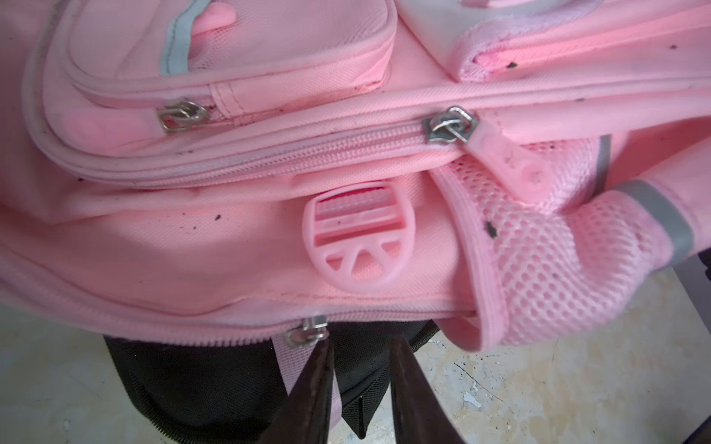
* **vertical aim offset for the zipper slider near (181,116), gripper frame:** 7.7 centimeters up
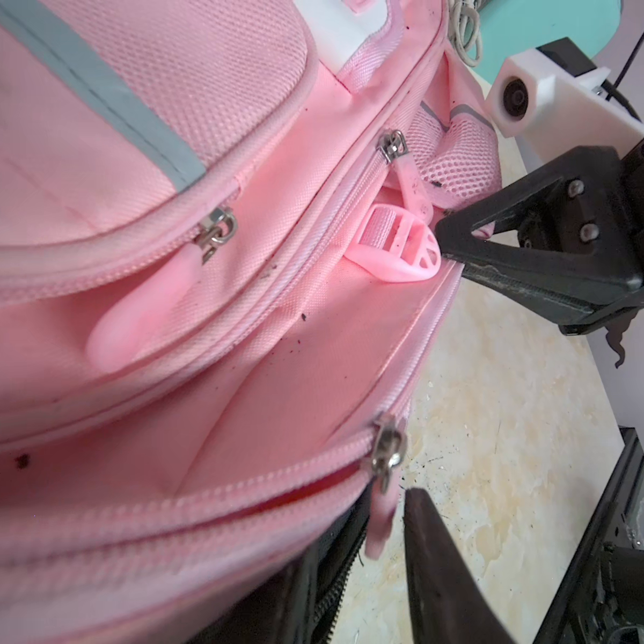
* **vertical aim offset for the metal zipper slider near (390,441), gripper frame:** 2.3 centimeters up
